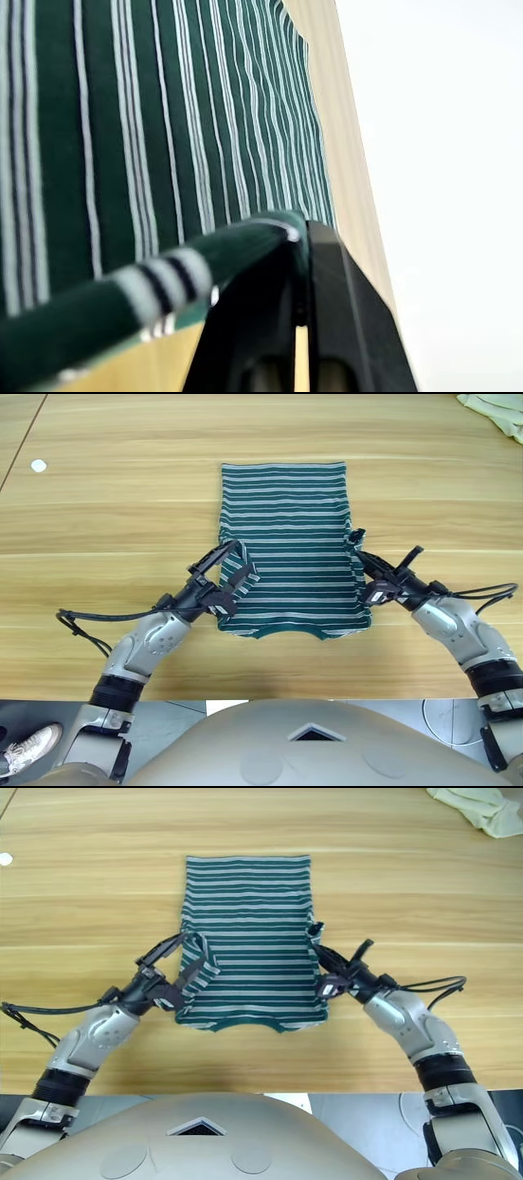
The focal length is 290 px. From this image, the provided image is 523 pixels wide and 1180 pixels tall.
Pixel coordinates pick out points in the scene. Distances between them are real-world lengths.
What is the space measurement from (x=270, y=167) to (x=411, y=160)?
492 millimetres

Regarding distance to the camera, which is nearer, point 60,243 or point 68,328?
point 68,328

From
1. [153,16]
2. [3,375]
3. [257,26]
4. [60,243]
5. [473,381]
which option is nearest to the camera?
[3,375]

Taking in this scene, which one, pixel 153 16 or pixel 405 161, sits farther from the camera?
pixel 405 161

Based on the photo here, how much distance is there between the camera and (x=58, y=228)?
0.357ft

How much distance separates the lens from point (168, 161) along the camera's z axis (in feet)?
0.467

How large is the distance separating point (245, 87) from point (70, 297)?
19.0cm

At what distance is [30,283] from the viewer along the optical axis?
0.098 metres

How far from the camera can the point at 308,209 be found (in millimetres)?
303

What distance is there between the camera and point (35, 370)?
64 mm

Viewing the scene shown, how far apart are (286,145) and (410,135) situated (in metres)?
0.460

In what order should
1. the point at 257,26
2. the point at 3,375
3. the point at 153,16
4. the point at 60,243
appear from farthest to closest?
the point at 257,26, the point at 153,16, the point at 60,243, the point at 3,375

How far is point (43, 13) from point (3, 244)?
3.51 inches

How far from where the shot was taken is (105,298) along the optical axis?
0.258 feet

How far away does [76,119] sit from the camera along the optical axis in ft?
0.390

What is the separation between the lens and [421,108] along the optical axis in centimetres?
60.9

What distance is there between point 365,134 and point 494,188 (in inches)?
10.83

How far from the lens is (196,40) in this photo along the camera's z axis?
0.594 ft

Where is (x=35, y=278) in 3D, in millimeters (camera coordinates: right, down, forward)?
(-77, 28, 100)

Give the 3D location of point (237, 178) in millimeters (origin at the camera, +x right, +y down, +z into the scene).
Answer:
(-15, -11, 191)

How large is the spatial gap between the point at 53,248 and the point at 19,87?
58 millimetres

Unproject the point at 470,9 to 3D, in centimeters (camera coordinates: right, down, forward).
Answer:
(41.9, -37.6, 57.0)
